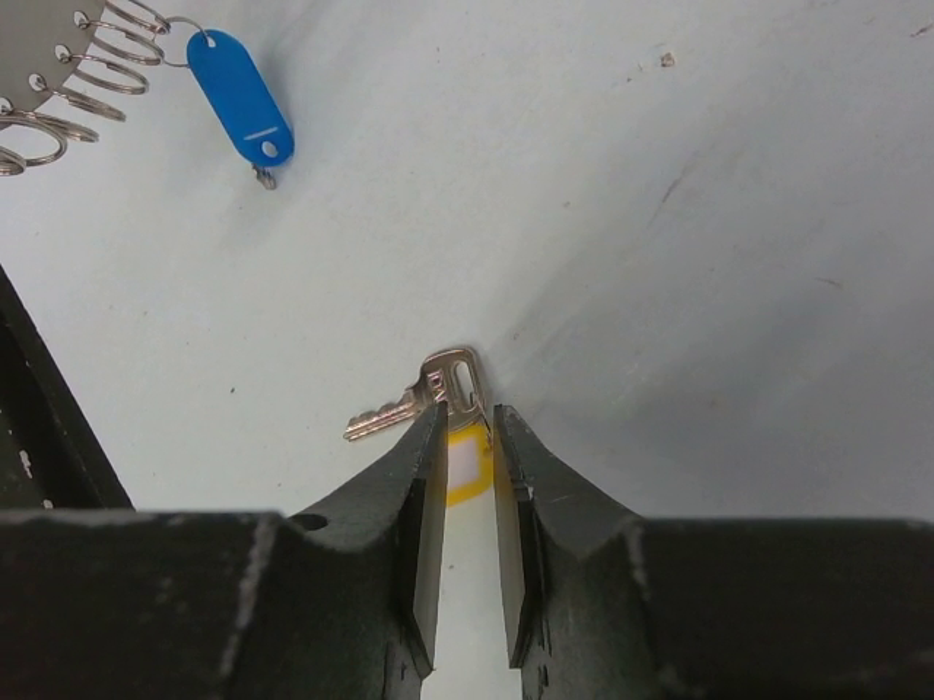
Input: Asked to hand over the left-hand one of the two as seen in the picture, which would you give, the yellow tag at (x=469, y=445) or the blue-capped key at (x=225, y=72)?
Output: the blue-capped key
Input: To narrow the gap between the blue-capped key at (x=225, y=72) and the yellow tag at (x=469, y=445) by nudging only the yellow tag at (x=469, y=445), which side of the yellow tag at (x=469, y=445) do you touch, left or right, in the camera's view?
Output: right
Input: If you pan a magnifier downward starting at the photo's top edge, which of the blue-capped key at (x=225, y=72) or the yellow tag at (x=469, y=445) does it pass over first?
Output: the blue-capped key
